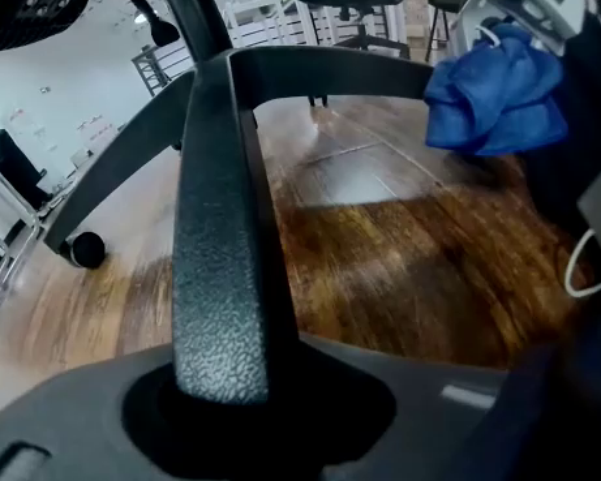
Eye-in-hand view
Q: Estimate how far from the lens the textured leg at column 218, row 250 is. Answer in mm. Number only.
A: 72
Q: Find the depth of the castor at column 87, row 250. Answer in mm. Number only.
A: 203
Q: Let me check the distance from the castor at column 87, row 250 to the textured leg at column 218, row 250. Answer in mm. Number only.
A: 332
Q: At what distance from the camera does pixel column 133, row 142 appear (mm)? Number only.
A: 147
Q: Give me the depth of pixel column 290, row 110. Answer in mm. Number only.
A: 461
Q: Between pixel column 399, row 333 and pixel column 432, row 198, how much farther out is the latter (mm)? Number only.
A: 73
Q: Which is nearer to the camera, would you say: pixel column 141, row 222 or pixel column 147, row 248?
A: pixel column 147, row 248
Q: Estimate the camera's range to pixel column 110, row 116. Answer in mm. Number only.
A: 1983
